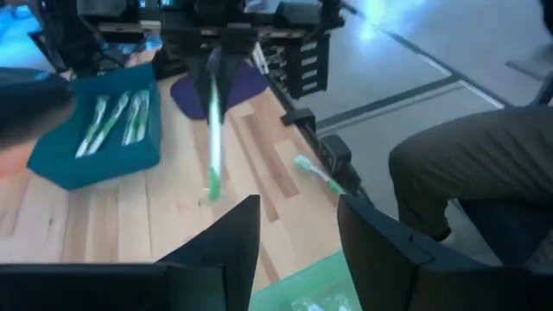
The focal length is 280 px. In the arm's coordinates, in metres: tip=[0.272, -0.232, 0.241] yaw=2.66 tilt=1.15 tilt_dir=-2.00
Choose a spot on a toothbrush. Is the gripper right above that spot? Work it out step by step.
Toothbrush: pixel (304, 163)
Going straight down, the gripper lands: below the picture
Error right in the picture ~ 0.003 m
Error up in the picture ~ 0.240 m
Picture right, in the arm's axes = (cos(yaw), sin(yaw)) = (cos(2.66), sin(2.66)) = (-0.886, 0.463)
Picture up, in the arm's axes = (-sin(yaw), cos(yaw)) = (-0.463, -0.886)
Move = error right * picture right + error up * picture up = 0.003 * (-0.886, 0.463) + 0.240 * (-0.463, -0.886) = (-0.114, -0.211) m
Target = tip + move = (0.272, -0.232) + (-0.114, -0.211) = (0.158, -0.443) m
Distance to move = sqrt((-0.114)**2 + (-0.211)**2) = 0.240 m
Lined up (within 0.02 m)? 0.240 >= 0.02, so no
